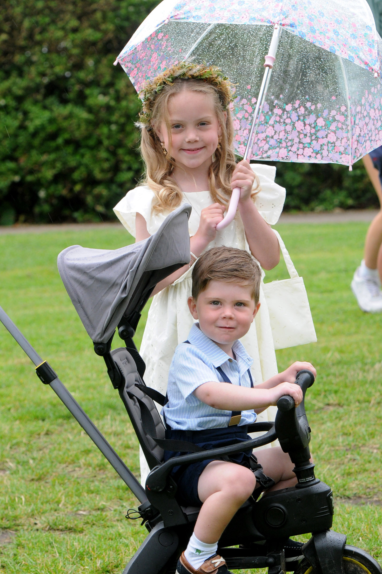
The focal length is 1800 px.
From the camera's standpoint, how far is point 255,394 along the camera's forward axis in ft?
16.4

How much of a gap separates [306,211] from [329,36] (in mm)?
22479

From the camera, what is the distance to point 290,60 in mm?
6692

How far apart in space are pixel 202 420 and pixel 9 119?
21.0 metres

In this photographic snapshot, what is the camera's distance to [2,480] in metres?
8.03

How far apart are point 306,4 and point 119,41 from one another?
2095 cm

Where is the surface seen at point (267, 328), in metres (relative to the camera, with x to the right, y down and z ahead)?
(0.28, 0.15, 6.44)

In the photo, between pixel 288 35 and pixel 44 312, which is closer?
pixel 288 35

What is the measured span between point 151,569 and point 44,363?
2.22 feet

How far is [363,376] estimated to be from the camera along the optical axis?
34.9 feet

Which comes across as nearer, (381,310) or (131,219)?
(131,219)

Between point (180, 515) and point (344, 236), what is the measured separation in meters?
17.0

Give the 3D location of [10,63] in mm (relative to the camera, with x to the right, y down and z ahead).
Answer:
(-2628, -3263, 26273)

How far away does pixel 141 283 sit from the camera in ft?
17.6

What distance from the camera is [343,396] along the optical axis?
32.7 ft

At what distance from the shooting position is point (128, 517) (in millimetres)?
5400

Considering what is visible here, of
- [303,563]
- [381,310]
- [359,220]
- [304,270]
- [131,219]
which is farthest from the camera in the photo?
[359,220]

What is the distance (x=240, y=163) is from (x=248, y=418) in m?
0.89

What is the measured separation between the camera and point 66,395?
541cm

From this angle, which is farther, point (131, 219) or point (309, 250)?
point (309, 250)

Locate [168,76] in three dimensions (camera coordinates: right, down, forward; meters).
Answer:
(-0.07, -0.70, 5.96)

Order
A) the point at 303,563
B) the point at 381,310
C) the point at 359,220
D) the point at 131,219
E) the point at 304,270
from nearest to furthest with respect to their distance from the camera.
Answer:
the point at 303,563 < the point at 131,219 < the point at 381,310 < the point at 304,270 < the point at 359,220

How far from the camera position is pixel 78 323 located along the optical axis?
47.2ft
